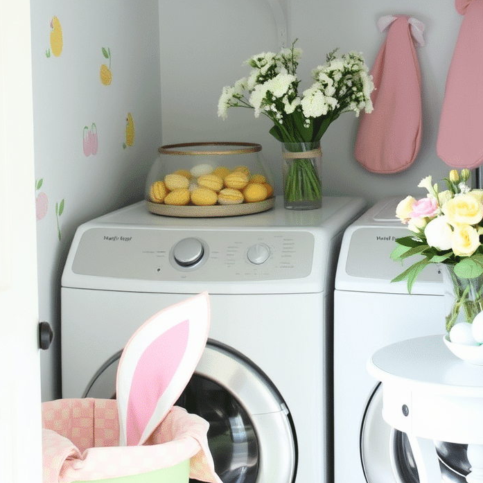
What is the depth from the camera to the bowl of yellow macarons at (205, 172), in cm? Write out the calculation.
Edge pixels: (146, 180), (270, 179)
Physical size parallel to the image plane ≈ 32.9 cm
Apparent size = √((270 - 146)² + (180 - 179)²) = 124 px
Focal length ≈ 990 px
Depth = focal length × physical size / apparent size = 990 × 32.9 / 124 = 262.7 cm
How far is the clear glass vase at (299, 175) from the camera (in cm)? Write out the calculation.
Edge pixels: (301, 142), (302, 209)
Physical size parallel to the image plane ≈ 17.9 cm
Apparent size = √((302 - 301)² + (209 - 142)²) = 67 px
Depth = focal length × physical size / apparent size = 990 × 17.9 / 67 = 264.5 cm
